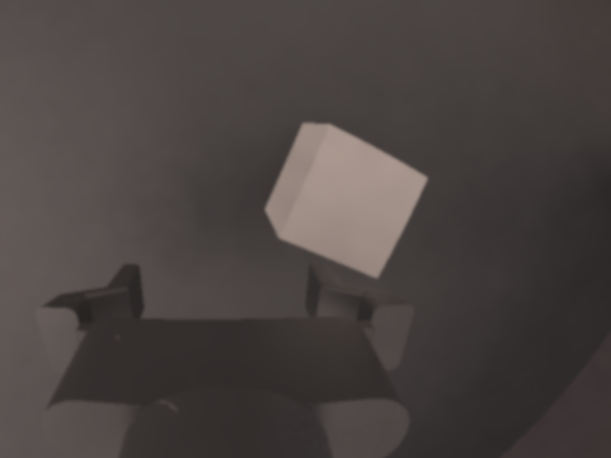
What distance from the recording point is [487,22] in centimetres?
20.3

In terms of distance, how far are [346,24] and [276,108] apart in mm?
64

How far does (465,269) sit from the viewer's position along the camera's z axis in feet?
0.82

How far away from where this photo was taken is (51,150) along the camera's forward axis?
169 millimetres

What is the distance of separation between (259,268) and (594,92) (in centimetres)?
31.0

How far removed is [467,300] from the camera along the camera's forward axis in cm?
25.8

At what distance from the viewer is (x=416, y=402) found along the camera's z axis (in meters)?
0.28

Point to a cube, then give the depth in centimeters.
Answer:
(342, 198), 15.9 centimeters

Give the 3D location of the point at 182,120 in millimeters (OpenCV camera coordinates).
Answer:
(-63, -58, 183)

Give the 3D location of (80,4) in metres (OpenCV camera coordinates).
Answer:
(-0.114, -0.127, 0.150)

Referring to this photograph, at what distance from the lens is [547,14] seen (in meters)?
0.21

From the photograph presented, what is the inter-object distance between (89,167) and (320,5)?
157 millimetres

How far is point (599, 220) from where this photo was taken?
274 mm

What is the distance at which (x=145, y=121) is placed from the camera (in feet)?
0.58

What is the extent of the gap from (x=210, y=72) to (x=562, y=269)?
1.032ft
